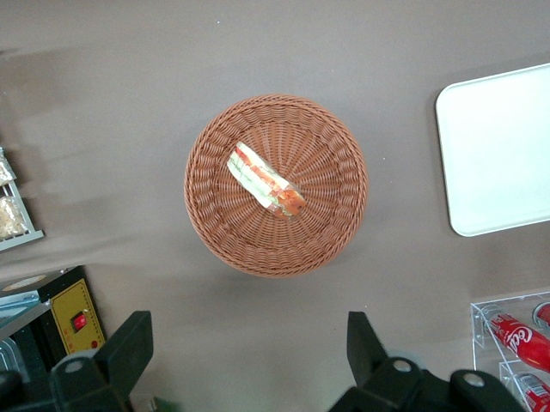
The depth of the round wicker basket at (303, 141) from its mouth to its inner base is 4.4 cm.
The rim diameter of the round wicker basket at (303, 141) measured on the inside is 27.4 cm.
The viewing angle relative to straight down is 9°.
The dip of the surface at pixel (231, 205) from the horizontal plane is 2°.
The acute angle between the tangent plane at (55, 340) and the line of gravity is 3°.
